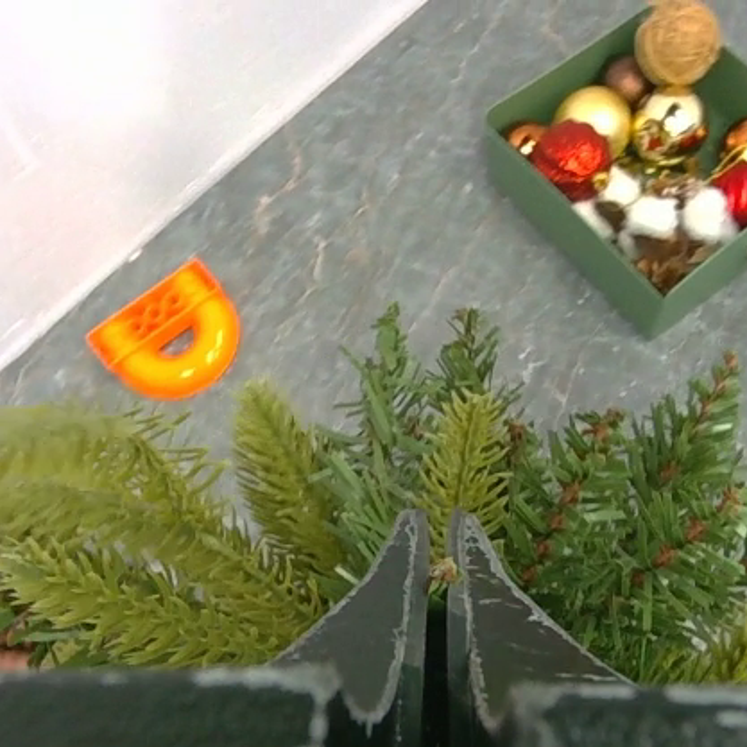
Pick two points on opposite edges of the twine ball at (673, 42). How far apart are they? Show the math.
True span ≈ 5.9 cm
Endpoints: (636, 42), (721, 42)
Span in the image = 721 − 636 = 85 px
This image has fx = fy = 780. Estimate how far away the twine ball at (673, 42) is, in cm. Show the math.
Depth = focal length × true span ÷ span in the image = 780 × 5.9 ÷ 85 = 54.1 cm
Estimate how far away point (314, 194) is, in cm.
61.1
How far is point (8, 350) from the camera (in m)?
0.57
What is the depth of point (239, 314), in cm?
57.6
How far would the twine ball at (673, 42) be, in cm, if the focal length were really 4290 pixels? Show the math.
Depth = focal length × true span ÷ span in the image = 4290 × 5.9 ÷ 85 = 297.8 cm
